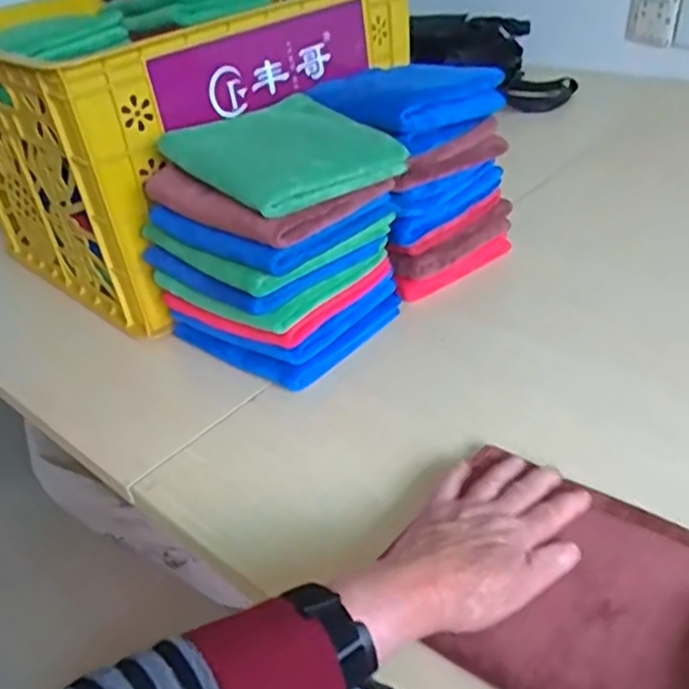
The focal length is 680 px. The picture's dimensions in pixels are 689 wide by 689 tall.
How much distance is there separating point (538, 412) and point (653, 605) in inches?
9.19

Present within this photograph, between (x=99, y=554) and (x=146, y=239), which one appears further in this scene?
(x=99, y=554)

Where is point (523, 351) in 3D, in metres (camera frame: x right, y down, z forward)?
(0.181, 0.007, 0.690)

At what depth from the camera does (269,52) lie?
2.394 ft

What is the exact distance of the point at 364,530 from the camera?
1.737ft

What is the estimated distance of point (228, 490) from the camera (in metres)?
0.58

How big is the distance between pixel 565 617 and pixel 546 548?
1.76 inches

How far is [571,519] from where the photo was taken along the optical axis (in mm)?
469

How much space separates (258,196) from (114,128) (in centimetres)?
21.3

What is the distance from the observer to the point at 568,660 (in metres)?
0.39

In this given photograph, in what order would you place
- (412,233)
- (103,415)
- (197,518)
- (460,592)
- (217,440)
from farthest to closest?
(103,415)
(412,233)
(217,440)
(197,518)
(460,592)

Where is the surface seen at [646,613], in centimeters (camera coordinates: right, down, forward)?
(18.2, 16.2, 41.1)

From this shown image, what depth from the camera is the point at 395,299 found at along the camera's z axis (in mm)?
742

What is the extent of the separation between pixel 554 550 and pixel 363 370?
10.89 inches

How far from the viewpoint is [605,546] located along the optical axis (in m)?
0.45

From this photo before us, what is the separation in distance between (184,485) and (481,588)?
283 mm

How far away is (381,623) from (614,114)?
4.005 feet

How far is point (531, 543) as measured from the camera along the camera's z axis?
0.44 meters

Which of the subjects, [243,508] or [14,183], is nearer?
[243,508]

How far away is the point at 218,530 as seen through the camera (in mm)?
553

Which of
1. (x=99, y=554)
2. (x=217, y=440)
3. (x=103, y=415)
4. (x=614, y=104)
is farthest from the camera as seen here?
(x=99, y=554)

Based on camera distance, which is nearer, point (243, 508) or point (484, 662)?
point (484, 662)

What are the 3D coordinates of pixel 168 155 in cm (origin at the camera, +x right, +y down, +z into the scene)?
(-16.1, -17.3, 62.4)
